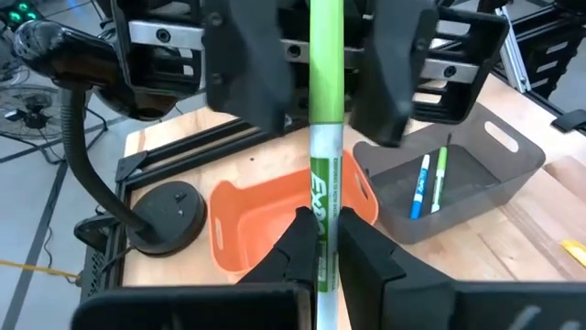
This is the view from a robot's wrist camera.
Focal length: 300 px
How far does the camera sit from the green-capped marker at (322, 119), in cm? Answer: around 9.1 centimetres
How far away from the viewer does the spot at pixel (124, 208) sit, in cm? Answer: around 41.1 centimetres
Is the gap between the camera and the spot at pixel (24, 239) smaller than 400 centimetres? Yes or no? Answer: yes
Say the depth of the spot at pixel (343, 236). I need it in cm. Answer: around 8.7 centimetres
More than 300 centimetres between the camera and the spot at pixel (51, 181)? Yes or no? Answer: no
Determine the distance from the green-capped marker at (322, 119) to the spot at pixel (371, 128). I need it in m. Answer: around 0.028 metres
